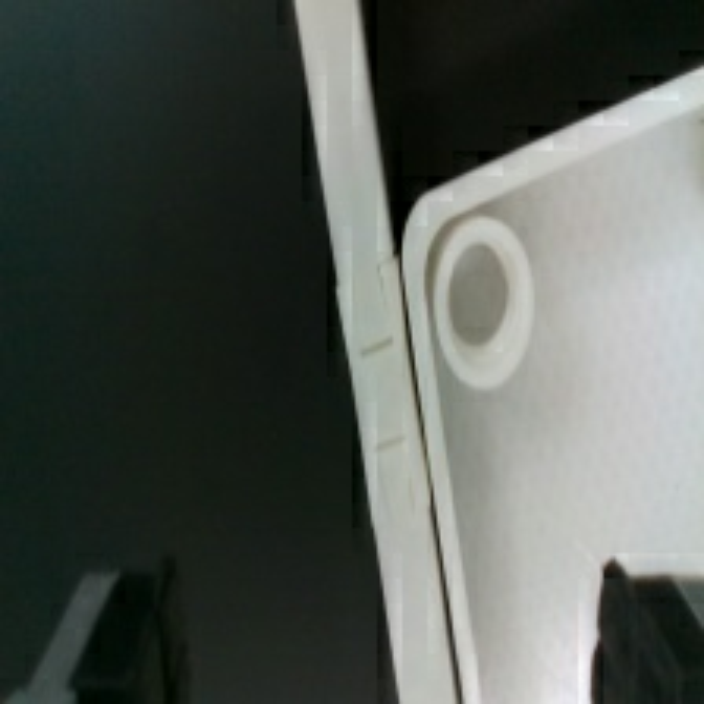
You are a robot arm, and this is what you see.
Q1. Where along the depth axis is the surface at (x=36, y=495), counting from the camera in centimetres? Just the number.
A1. 22.9

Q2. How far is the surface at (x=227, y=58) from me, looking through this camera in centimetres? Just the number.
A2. 20.4

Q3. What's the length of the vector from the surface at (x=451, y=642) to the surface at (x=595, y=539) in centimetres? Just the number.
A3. 6.5

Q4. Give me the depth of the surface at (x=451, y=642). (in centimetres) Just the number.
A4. 18.5

